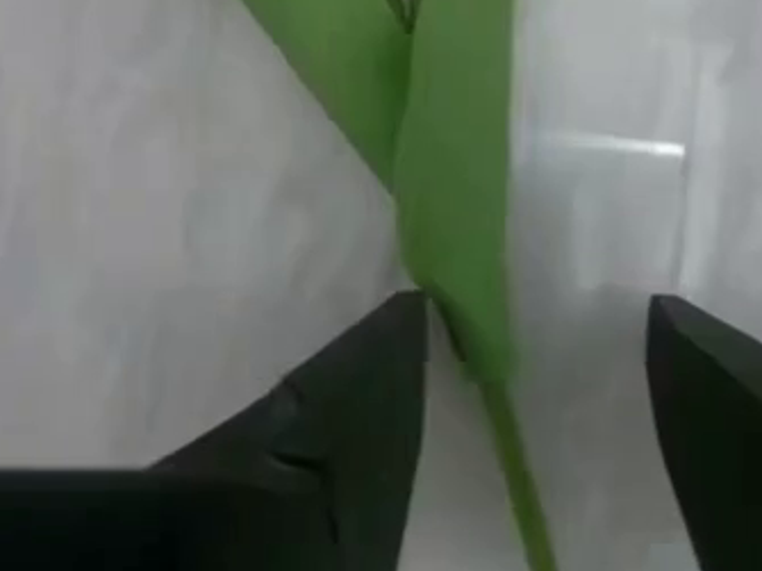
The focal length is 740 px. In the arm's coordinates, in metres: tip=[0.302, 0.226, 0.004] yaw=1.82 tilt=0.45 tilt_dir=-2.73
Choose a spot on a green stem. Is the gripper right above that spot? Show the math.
Green stem: pixel (517, 476)
Spot straight below the gripper: (543, 316)
Offset right in the picture ≈ -0.004 m
Offset up in the picture ≈ -0.023 m
Picture right, in the arm's axes = (cos(yaw), sin(yaw)) = (cos(1.82), sin(1.82)) = (-0.247, 0.969)
Picture up, in the arm's axes = (-sin(yaw), cos(yaw)) = (-0.969, -0.247)
Move = offset right * picture right + offset up * picture up = -0.004 * (-0.247, 0.969) + (-0.023) * (-0.969, -0.247) = (0.023, 0.002) m
Goal = tip + move = (0.302, 0.226) + (0.023, 0.002) = (0.325, 0.228) m
Length of the move = sqrt(0.023^2 + 0.002^2) = 0.023 m
Lined up (within 0.02 m)? 0.023 >= 0.02, so no
